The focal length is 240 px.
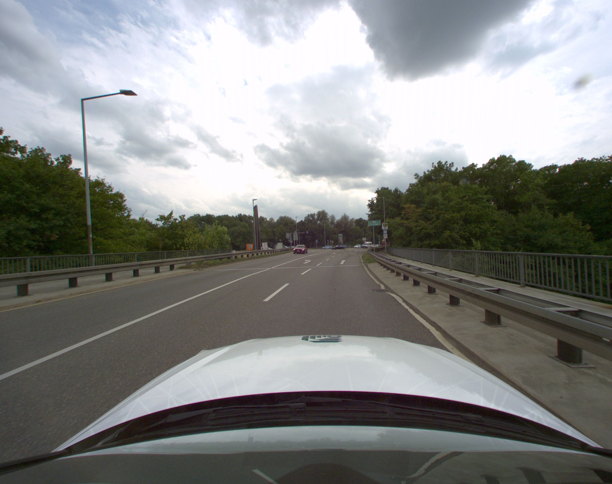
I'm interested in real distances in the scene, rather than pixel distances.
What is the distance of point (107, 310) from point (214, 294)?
8.02 feet

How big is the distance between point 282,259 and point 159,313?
64.7 feet

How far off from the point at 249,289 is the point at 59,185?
12466mm

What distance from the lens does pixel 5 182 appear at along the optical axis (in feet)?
36.8

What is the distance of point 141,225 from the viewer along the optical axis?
24204 millimetres

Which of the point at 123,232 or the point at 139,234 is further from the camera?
the point at 139,234

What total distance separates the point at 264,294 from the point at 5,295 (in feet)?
23.7

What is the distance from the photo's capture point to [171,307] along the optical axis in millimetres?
6032

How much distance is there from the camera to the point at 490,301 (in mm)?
3663

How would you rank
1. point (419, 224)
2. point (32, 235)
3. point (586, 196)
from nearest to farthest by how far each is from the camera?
point (32, 235)
point (419, 224)
point (586, 196)

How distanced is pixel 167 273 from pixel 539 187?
49952 mm

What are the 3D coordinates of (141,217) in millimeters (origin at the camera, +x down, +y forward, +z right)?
(-2255, 23611, -15236)

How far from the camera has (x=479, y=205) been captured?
29701mm

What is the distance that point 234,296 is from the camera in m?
7.30

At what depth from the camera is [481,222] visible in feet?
82.1

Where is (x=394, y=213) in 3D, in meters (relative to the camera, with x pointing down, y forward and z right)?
(-3.92, 33.72, 12.53)

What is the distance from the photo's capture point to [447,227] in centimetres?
2422

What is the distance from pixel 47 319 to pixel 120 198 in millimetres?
15674

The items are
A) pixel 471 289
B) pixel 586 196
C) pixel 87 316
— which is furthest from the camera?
pixel 586 196

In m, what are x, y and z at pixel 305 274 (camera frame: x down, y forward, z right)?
(1.62, 12.39, 0.02)

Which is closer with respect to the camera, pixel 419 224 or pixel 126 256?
pixel 126 256

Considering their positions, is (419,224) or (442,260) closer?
(442,260)

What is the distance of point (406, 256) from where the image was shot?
2059 centimetres
